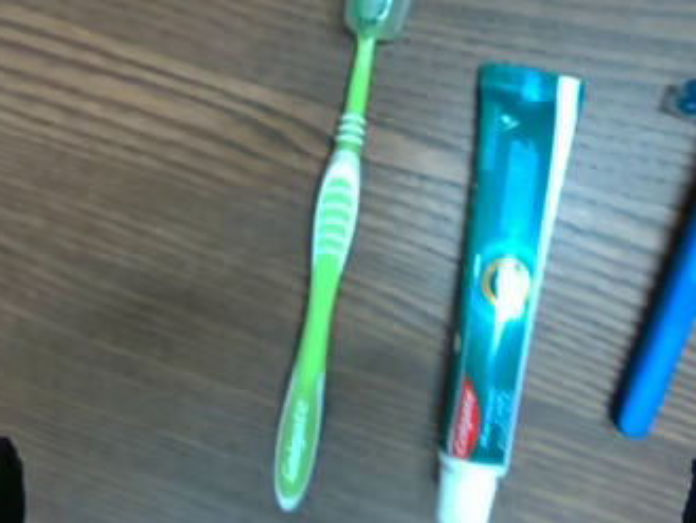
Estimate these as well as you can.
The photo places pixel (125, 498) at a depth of 23.4 centimetres.
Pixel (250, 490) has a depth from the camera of 23.2 centimetres.
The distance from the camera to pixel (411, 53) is 22.3 centimetres.
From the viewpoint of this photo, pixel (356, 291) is 22.7 centimetres away.
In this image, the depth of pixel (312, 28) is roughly 22.4 centimetres.
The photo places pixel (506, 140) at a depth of 21.3 centimetres.
